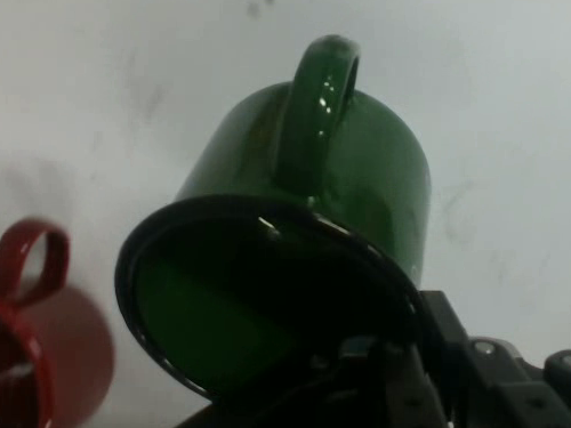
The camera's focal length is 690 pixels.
Q1. From the camera's point of view, is the spot at 2,194 more than 200 mm away?
A1. yes

Q2. From the camera's point of view, is the spot at 162,394 more than 200 mm away?
A2. yes

Q3. From the camera's point of view, is the spot at 125,382 more than 900 mm away?
A3. no

Q4. From the camera's point of view, is the spot at 157,148 more than 540 mm away?
A4. no

Q5. From the camera's point of view, is the spot at 25,236 more than 200 mm away?
A5. yes

